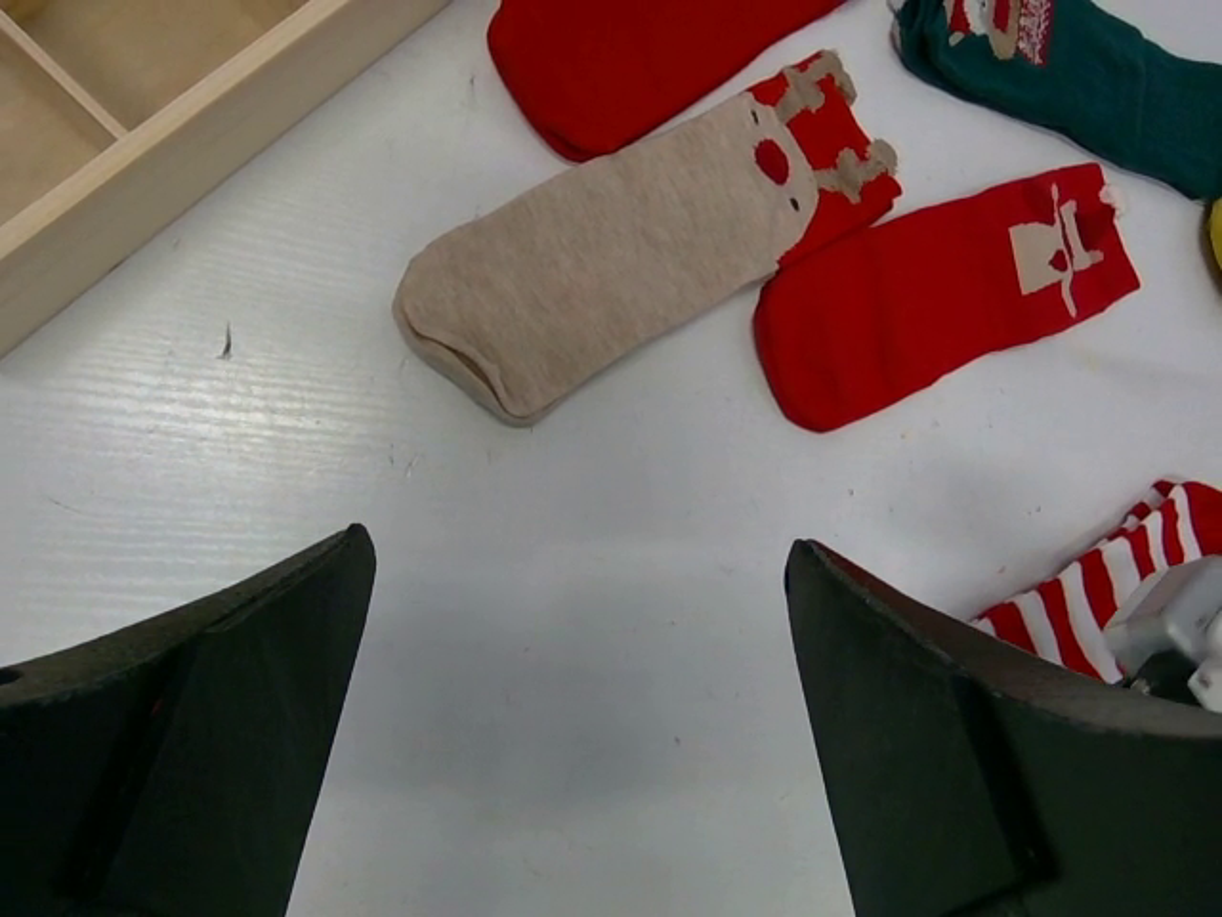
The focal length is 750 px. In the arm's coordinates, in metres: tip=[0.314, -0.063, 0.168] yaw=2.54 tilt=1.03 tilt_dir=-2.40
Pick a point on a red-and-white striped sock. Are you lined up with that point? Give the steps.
Red-and-white striped sock: pixel (1058, 619)
Going straight down, the gripper lands at: (453, 545)
Offset right in the image ≈ 0.316 m
Offset up in the image ≈ -0.036 m
Image right, in the arm's axes = (cos(yaw), sin(yaw)) = (cos(2.54), sin(2.54)) = (-0.824, 0.566)
Image up, in the arm's axes = (-sin(yaw), cos(yaw)) = (-0.566, -0.824)
Move = offset right × image right + offset up × image up = 0.316 × (-0.824, 0.566) + (-0.036) × (-0.566, -0.824) = (-0.240, 0.209) m
New position = tip + move = (0.314, -0.063) + (-0.240, 0.209) = (0.074, 0.146) m
Distance to move = √((-0.240)² + 0.209²) = 0.318 m
Lined up (within 0.02 m)? 0.318 ≥ 0.02, so no
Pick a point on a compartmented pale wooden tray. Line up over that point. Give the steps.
Compartmented pale wooden tray: pixel (134, 100)
Going straight down, the gripper lands at: (453, 545)
Offset right in the image ≈ -0.119 m
Offset up in the image ≈ 0.156 m
Image right, in the arm's axes = (cos(yaw), sin(yaw)) = (cos(2.54), sin(2.54)) = (-0.824, 0.566)
Image up, in the arm's axes = (-sin(yaw), cos(yaw)) = (-0.566, -0.824)
Move = offset right × image right + offset up × image up = -0.119 × (-0.824, 0.566) + 0.156 × (-0.566, -0.824) = (0.010, -0.196) m
New position = tip + move = (0.314, -0.063) + (0.010, -0.196) = (0.324, -0.259) m
Distance to move = √(0.010² + (-0.196)²) = 0.196 m
Lined up before the move (within 0.02 m)? 0.196 ≥ 0.02, so no
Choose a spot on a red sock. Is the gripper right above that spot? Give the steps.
Red sock: pixel (957, 281)
Going straight down, the gripper lands at: (453, 545)
Offset right in the image ≈ 0.239 m
Offset up in the image ≈ 0.133 m
Image right, in the arm's axes = (cos(yaw), sin(yaw)) = (cos(2.54), sin(2.54)) = (-0.824, 0.566)
Image up, in the arm's axes = (-sin(yaw), cos(yaw)) = (-0.566, -0.824)
Move = offset right × image right + offset up × image up = 0.239 × (-0.824, 0.566) + 0.133 × (-0.566, -0.824) = (-0.272, 0.026) m
New position = tip + move = (0.314, -0.063) + (-0.272, 0.026) = (0.042, -0.037) m
Distance to move = √((-0.272)² + 0.026²) = 0.273 m
Lined up (within 0.02 m)? 0.273 ≥ 0.02, so no
